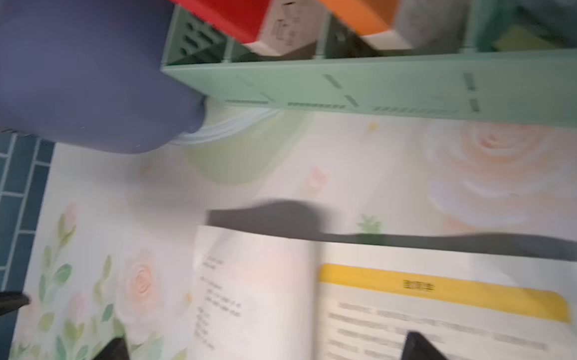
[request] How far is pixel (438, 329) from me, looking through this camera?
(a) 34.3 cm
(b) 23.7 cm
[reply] (b)
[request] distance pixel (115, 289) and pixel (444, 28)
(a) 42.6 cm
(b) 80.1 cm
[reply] (a)
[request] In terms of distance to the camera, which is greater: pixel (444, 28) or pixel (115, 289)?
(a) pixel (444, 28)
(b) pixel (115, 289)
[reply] (b)
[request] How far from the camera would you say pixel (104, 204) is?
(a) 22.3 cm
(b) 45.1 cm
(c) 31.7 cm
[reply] (b)
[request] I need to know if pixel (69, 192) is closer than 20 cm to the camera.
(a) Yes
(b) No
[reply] (b)
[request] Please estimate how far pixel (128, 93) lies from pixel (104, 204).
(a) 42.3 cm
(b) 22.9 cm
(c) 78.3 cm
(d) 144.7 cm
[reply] (b)
